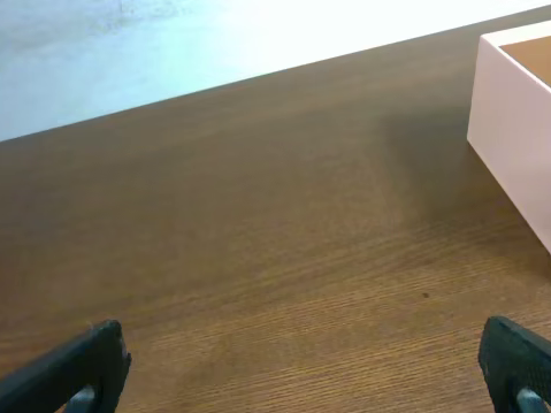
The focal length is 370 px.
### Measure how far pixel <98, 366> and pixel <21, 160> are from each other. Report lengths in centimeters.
58.4 centimeters

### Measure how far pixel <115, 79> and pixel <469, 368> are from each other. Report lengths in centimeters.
58.5 centimeters

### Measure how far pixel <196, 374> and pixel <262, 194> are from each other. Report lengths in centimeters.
17.8 centimeters

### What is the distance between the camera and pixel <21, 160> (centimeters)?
56.3 centimeters

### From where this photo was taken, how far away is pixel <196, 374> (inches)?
10.0 inches

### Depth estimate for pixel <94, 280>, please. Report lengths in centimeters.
34.3 centimeters

